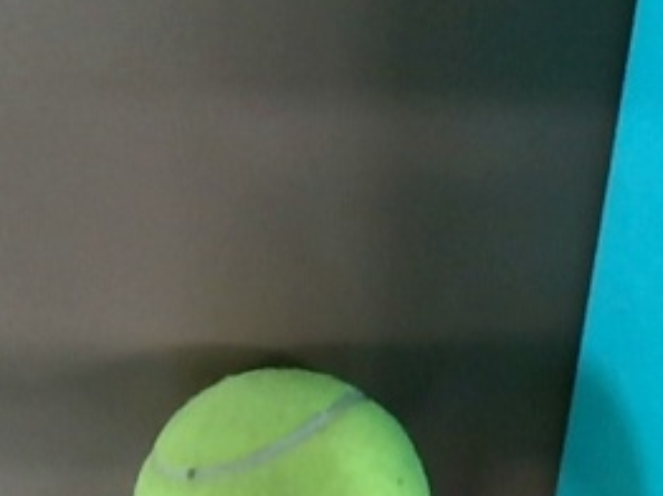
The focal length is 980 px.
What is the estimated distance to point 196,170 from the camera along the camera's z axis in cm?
21.9

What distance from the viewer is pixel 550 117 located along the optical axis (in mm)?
227

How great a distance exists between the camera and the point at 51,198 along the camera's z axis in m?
0.217

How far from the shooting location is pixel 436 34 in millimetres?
215

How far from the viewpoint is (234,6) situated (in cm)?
20.5

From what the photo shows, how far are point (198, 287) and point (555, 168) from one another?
89 mm

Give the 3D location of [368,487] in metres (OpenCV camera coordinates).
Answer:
(0.008, 0.050, 0.202)

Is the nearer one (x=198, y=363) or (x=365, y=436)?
(x=365, y=436)

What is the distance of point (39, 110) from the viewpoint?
20.8 centimetres

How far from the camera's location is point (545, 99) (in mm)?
225

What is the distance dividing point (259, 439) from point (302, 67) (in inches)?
3.15

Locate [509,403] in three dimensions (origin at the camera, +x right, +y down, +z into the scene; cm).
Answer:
(4.8, 4.2, 26.1)

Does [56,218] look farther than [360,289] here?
No

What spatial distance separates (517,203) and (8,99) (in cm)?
11.8

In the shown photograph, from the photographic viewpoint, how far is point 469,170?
0.754 ft

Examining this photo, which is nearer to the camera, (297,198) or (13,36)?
(13,36)

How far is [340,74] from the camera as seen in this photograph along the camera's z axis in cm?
21.5

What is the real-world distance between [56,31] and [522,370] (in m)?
0.142

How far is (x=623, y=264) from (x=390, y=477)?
0.071m

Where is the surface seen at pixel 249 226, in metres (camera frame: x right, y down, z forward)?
(-0.019, -0.005, 0.227)

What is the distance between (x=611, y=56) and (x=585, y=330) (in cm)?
6.8
